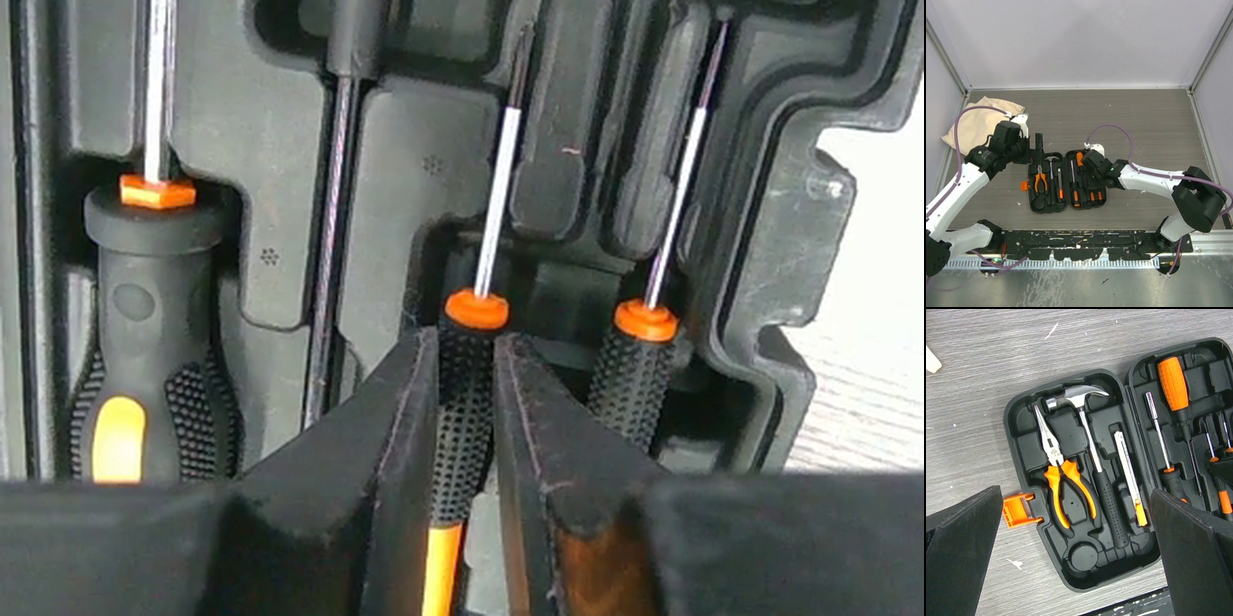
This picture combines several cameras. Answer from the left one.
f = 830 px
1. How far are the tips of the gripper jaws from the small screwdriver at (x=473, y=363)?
Around 0.4cm
